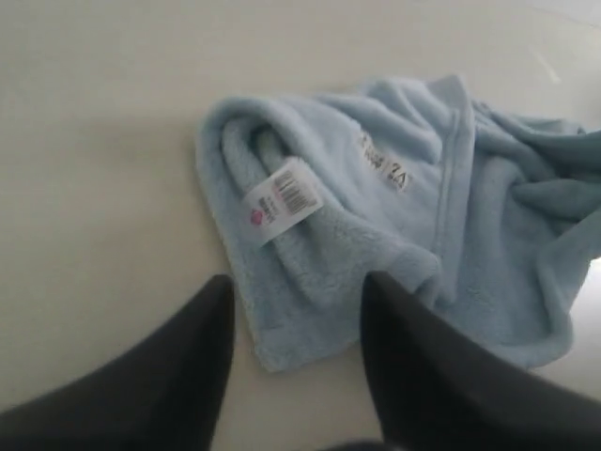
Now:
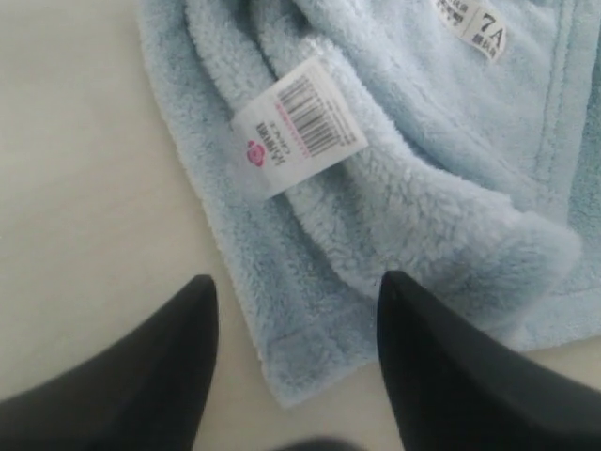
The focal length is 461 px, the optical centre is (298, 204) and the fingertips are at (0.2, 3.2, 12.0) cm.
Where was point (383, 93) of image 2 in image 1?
[332, 188]
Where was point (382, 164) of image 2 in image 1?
[331, 215]
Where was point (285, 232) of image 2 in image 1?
[271, 266]
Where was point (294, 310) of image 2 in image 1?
[276, 313]
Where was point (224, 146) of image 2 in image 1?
[238, 212]
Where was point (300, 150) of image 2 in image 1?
[285, 212]
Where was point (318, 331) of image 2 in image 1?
[291, 328]
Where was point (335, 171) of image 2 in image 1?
[305, 226]
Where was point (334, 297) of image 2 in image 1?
[301, 309]
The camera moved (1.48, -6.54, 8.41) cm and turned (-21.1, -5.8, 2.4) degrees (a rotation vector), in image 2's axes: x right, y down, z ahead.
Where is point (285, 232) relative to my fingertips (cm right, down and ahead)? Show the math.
Match in image 1: (271, 266)
Lens distortion: small
With the camera's turn undone = (271, 266) rotated by (21.1, 5.8, -2.4) degrees = (317, 94)
Parallax in y = 94 - 232 = -138 px
Pixels from centre = 94 - 204 = -110 px
Depth = (focal length × move down - pixels from centre × move ahead) / parallax = (461 × (-6.54) - (-110) × 8.41) / (-138) = (-3014.94 - (-925.1)) / (-138) = -2089.84 / (-138) = 15.1 cm
Right of the camera = (x - centre x) × depth / focal length = (285 - 298) × 15.1 / 461 = -0.4 cm
Down from the camera = (y - centre y) × depth / focal length = (232 - 204) × 15.1 / 461 = 0.9 cm
Offset = (right, down, depth) - fingertips = (-0.4, 0.9, 15.1) - (0.2, 3.2, 12.0) = (-0.6, -2.3, 3.1) cm
Between the fingers? no
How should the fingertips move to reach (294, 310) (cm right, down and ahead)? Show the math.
Match in image 1: (276, 313)
Lens distortion: small
With the camera's turn undone = (276, 313) rotated by (21.1, 5.8, -2.4) degrees = (324, 141)
Parallax in y = 141 - 310 = -169 px
Pixels from centre = 141 - 204 = -63 px
Depth = (focal length × move down - pixels from centre × move ahead) / parallax = (461 × (-6.54) - (-63) × 8.41) / (-169) = (-3014.94 - (-529.83)) / (-169) = -2485.11 / (-169) = 14.7 cm
Right of the camera = (x - centre x) × depth / focal length = (294 - 298) × 14.7 / 461 = -0.1 cm
Down from the camera = (y - centre y) × depth / focal length = (310 - 204) × 14.7 / 461 = 3.4 cm
Offset = (right, down, depth) - fingertips = (-0.1, 3.4, 14.7) - (0.2, 3.2, 12.0) = (-0.3, 0.2, 2.7) cm
Between the fingers? no
